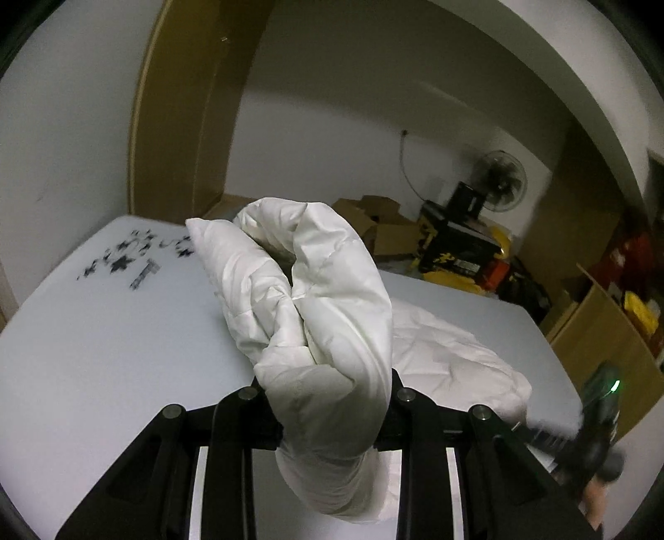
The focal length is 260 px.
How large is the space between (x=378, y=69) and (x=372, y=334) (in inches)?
74.23

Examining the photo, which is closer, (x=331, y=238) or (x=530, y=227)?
(x=331, y=238)

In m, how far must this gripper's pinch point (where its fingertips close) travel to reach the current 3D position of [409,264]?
1.626

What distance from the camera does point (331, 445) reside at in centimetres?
7.1

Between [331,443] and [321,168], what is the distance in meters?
1.822

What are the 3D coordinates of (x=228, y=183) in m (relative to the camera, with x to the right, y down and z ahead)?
(-0.755, -0.727, 1.741)

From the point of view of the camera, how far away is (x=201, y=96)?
0.835 m

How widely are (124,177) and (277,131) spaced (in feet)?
4.062

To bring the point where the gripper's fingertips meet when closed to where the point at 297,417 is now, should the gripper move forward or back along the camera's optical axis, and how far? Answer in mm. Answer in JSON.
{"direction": "back", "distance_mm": 59}

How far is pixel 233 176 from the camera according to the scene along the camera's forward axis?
5.622ft

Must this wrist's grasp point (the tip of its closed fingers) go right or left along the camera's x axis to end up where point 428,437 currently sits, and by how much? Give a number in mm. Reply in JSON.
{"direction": "right", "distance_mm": 30}

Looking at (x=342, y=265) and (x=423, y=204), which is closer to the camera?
(x=342, y=265)

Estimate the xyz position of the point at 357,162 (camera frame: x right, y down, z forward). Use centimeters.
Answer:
(20.4, -82.1, 166.3)

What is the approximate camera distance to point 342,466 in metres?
0.078

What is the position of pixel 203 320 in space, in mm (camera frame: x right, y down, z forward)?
(-180, 60, 335)

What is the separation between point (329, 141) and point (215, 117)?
0.795 m

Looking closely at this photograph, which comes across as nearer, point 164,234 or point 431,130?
point 164,234

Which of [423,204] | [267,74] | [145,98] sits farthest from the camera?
[423,204]

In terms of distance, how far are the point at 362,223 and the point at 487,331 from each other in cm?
91.4

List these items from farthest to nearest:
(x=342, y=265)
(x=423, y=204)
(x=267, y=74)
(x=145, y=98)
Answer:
(x=423, y=204), (x=267, y=74), (x=145, y=98), (x=342, y=265)

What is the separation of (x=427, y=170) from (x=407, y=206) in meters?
0.327

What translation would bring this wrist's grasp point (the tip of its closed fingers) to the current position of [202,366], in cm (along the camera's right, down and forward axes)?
(-15.2, 7.2, 13.9)

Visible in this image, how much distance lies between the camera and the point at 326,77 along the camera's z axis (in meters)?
1.319

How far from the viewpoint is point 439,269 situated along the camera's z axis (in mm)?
1631

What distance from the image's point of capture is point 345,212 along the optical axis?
1408 mm

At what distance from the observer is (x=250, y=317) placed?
119mm

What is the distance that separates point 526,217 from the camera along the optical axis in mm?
1809
